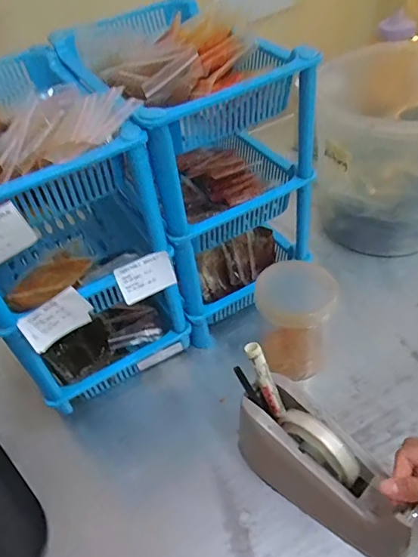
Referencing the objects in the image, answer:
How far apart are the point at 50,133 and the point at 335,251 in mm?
474

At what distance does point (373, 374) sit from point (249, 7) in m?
0.789

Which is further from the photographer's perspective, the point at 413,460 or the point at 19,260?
the point at 19,260

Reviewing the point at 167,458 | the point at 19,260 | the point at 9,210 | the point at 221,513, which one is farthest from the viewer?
the point at 19,260

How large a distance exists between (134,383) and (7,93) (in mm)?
395

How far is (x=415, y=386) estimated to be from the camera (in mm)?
570

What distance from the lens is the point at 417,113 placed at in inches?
32.33

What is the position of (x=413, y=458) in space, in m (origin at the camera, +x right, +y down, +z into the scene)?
(0.176, 0.155, 0.395)

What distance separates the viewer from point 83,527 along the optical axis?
1.652ft

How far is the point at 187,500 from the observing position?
507 mm

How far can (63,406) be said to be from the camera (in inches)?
22.21

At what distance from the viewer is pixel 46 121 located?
432 mm

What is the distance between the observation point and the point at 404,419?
0.538 m

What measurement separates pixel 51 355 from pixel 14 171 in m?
0.282

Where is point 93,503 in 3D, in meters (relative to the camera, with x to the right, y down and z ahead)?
(-0.130, 0.253, 0.522)

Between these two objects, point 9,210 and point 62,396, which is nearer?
point 9,210

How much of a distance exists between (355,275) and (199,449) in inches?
14.26

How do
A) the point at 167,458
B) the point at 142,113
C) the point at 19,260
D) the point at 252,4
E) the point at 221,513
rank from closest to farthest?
the point at 142,113 < the point at 221,513 < the point at 167,458 < the point at 19,260 < the point at 252,4

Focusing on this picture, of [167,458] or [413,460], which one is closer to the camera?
[413,460]

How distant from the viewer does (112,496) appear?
52.4cm

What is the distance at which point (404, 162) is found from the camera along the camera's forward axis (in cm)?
68.7

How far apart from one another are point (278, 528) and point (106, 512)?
188mm

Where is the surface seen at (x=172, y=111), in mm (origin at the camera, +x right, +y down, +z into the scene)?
(-32, -150, 423)
